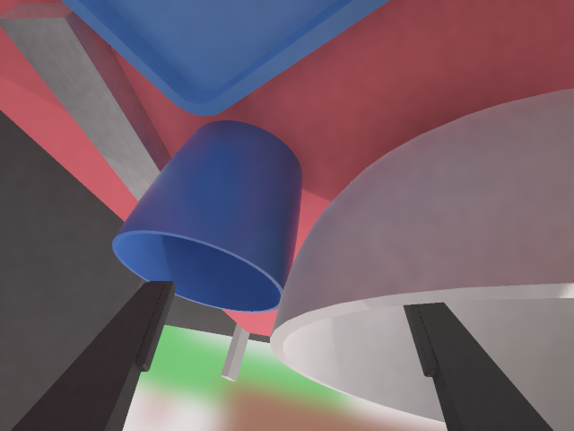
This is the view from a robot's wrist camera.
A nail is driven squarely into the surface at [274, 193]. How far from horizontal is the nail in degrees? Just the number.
5
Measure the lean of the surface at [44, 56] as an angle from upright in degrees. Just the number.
90
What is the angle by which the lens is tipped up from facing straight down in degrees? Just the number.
57
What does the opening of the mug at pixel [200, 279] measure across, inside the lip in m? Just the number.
0.07
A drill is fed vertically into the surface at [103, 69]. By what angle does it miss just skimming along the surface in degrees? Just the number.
1
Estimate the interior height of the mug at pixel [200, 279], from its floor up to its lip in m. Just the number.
0.06
